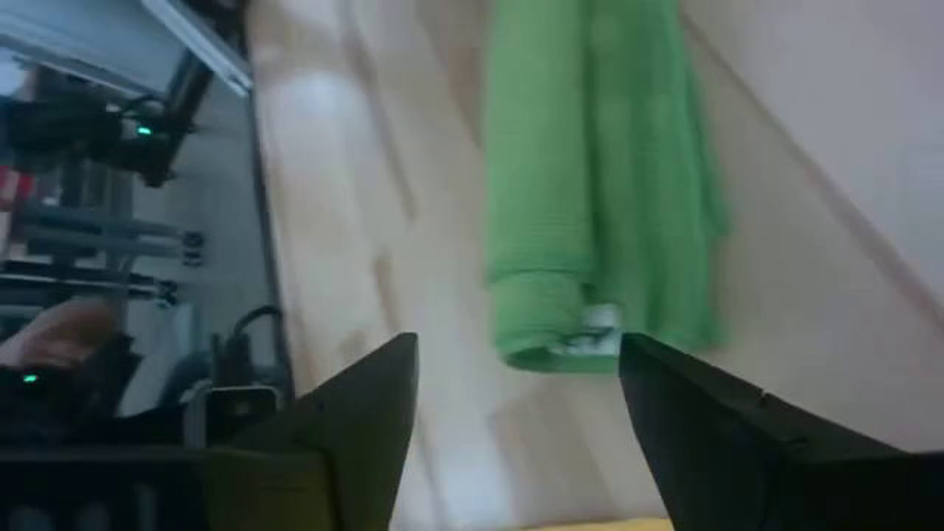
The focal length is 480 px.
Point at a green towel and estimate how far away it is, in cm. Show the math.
Pixel: (608, 213)
Opposite edges: (488, 185), (717, 185)
Size in the image = 717 - 488 = 229 px
Physical size ≈ 6.6 cm
Depth = focal length * physical size / size in the image = 480 * 6.6 / 229 = 13.8 cm
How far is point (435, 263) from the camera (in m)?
0.218
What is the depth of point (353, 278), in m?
0.265
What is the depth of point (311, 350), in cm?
28.7
